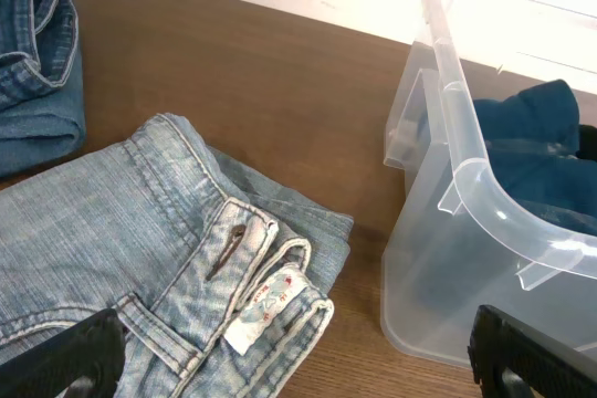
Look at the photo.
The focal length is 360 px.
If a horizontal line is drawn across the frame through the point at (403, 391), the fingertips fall above it.
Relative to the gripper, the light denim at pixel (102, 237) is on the left.
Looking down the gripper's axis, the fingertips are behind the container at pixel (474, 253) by 0.052m.
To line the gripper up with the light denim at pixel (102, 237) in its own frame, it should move 0.105m to the left and 0.029m down.
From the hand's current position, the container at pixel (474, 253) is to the right.
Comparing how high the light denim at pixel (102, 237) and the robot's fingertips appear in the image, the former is higher.
